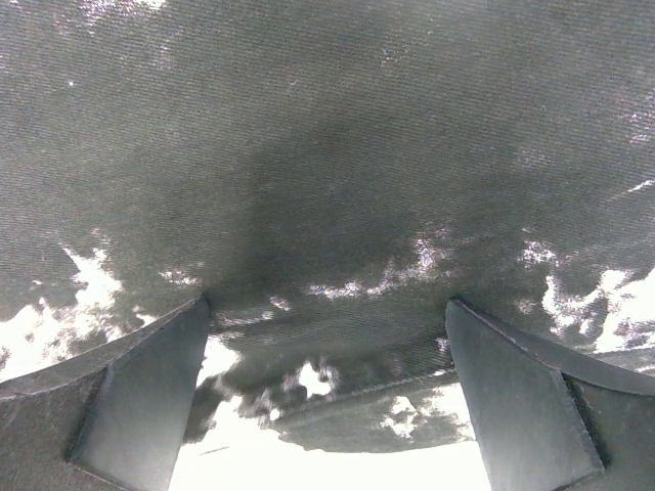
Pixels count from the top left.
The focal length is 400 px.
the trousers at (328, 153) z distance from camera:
5 inches.
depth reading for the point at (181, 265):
6 inches.
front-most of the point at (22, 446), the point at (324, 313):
The point at (22, 446).
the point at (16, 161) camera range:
5 inches.
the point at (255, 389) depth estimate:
7 inches.
